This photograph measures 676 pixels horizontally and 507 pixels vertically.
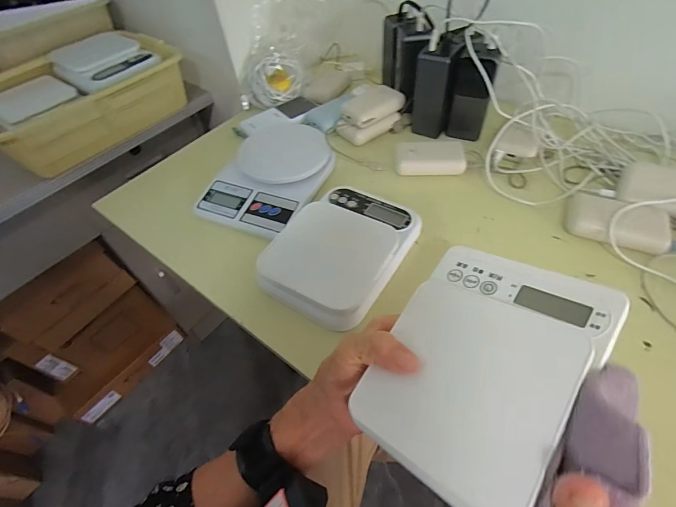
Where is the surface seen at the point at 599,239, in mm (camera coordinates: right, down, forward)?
(311, -17, 420)

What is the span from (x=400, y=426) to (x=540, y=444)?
8.2 centimetres

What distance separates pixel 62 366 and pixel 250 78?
1.020 metres

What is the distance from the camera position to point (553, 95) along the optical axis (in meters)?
0.594

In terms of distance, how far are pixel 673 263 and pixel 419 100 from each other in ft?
1.288

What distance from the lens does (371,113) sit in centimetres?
57.9

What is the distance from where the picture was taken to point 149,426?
109.7 centimetres

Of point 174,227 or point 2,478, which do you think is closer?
point 174,227

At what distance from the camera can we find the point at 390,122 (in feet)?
1.966

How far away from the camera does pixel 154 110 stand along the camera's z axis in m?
0.709

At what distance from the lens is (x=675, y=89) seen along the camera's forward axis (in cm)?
56.2

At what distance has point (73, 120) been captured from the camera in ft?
2.060

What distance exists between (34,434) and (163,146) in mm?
923

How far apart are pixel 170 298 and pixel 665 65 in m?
1.229

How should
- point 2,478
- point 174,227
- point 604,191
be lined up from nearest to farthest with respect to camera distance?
point 604,191 < point 174,227 < point 2,478

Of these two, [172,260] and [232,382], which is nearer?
[172,260]

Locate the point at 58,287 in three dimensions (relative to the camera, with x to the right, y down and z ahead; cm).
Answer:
(-64.1, 7.8, 81.1)

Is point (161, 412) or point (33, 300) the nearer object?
point (33, 300)

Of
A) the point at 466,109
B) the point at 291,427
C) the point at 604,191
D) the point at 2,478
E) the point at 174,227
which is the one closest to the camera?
the point at 291,427

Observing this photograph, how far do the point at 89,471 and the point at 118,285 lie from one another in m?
0.551

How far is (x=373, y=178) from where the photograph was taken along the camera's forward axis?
1.773 feet

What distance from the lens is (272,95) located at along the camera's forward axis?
0.682 m

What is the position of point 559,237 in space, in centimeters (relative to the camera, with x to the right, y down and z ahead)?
(27.6, -2.0, 43.9)
